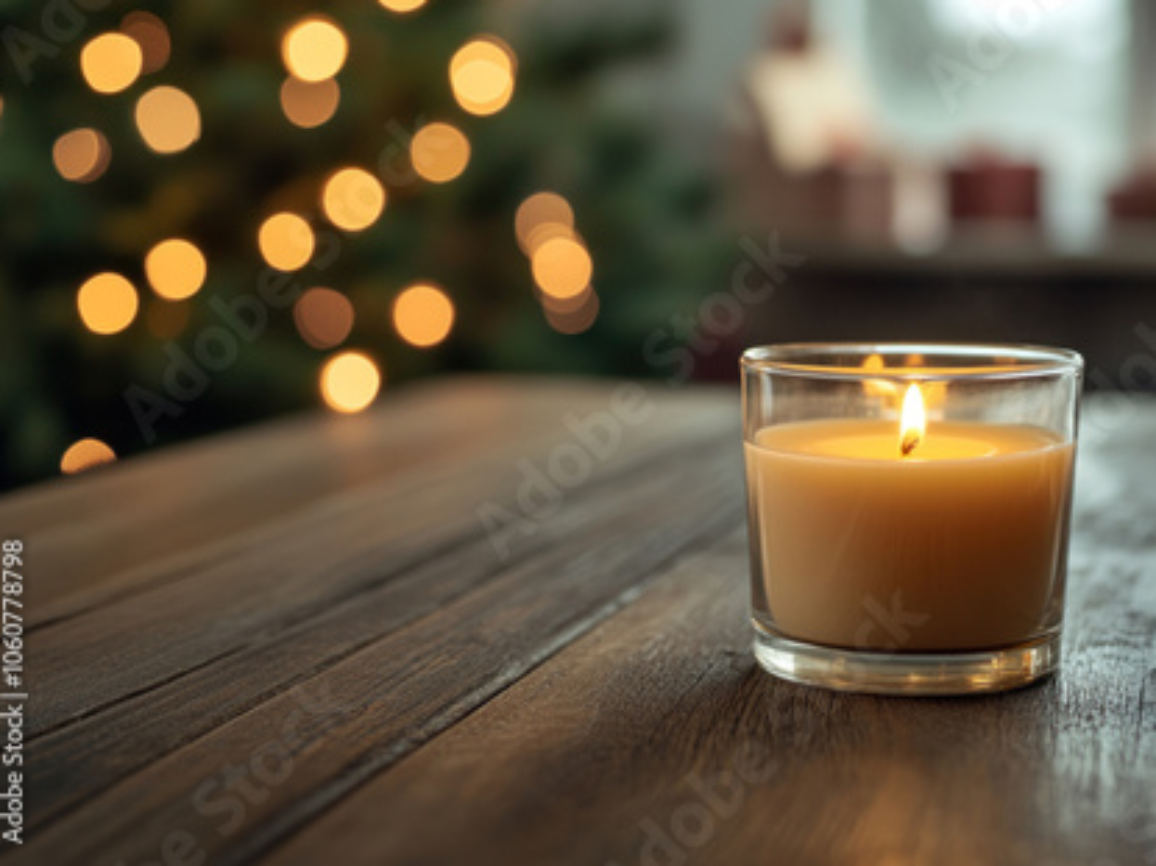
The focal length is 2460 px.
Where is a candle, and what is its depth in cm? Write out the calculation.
Pixel: (909, 513)
Endpoints: (903, 691), (915, 352)
Size in pixels = sqrt((915 - 903)**2 + (691 - 352)**2) = 339 px
Real size ~ 7.7 cm
Distance from the camera = focal length * real size / size in pixels = 2460 * 7.7 / 339 = 55.9 cm
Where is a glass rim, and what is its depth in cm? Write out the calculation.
Pixel: (956, 352)
Endpoints: (742, 360), (1082, 363)
Size in pixels = sqrt((1082 - 742)**2 + (363 - 360)**2) = 340 px
Real size ~ 8.3 cm
Distance from the camera = focal length * real size / size in pixels = 2460 * 8.3 / 340 = 60.1 cm
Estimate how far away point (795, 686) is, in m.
0.56
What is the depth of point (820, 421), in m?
0.58
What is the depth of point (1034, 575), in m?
0.56
